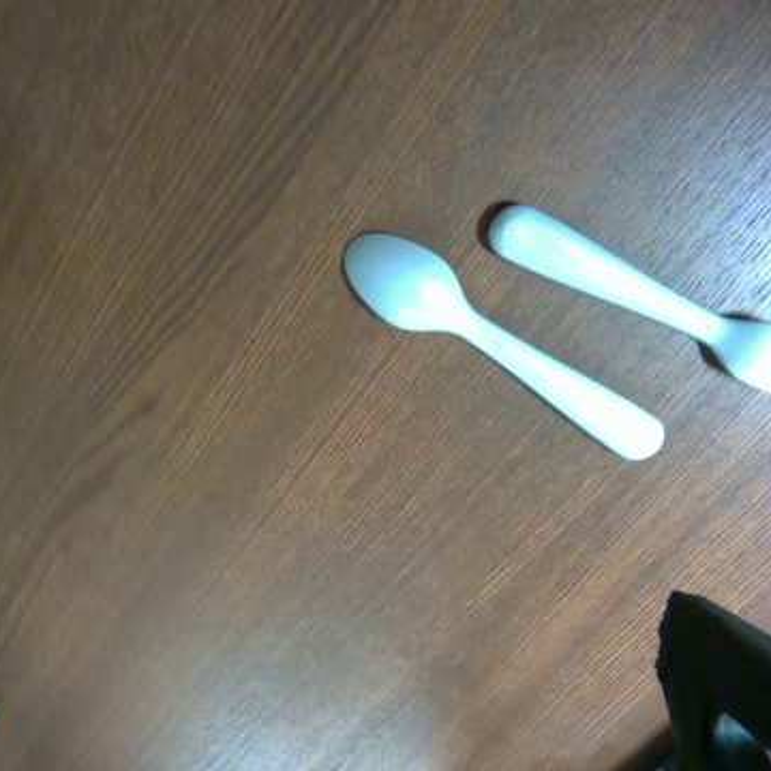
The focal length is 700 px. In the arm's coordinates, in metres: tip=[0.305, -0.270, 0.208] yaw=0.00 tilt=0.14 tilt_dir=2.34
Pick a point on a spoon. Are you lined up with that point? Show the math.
Spoon: pixel (403, 279)
Going straight down, the gripper lands at: (341, 302)
Error right in the picture: about 0.025 m
Error up in the picture: about 0.013 m
Picture right, in the arm's axes = (cos(yaw), sin(yaw)) = (cos(0.00), sin(0.00)) = (1.000, 0.000)
Picture up, in the arm's axes = (-sin(yaw), cos(yaw)) = (0.000, 1.000)
Move = error right * picture right + error up * picture up = 0.025 * (1.000, 0.000) + 0.013 * (0.000, 1.000) = (0.025, 0.013) m
Target = tip + move = (0.305, -0.270) + (0.025, 0.013) = (0.330, -0.257) m
Length of the move = sqrt(0.025^2 + 0.013^2) = 0.028 m
Lined up (within 0.02 m)? 0.028 >= 0.02, so no
